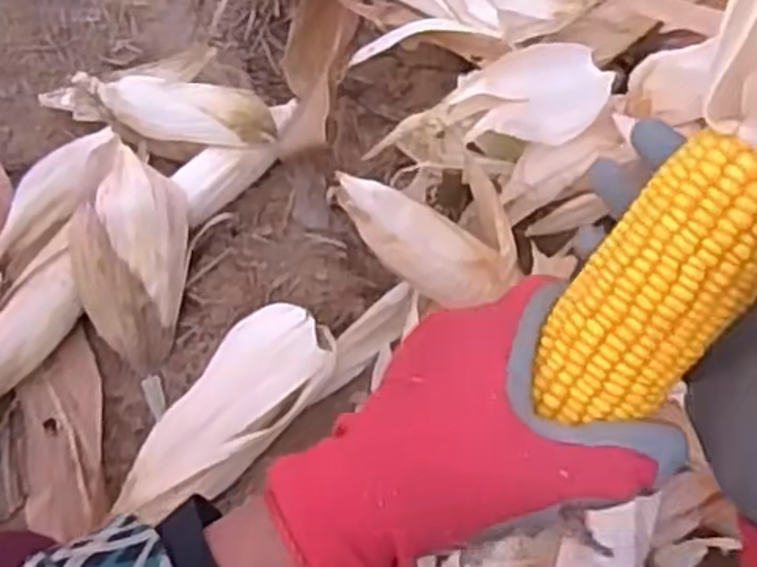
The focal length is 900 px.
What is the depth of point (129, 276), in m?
0.776
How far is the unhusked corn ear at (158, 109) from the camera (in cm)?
86.4
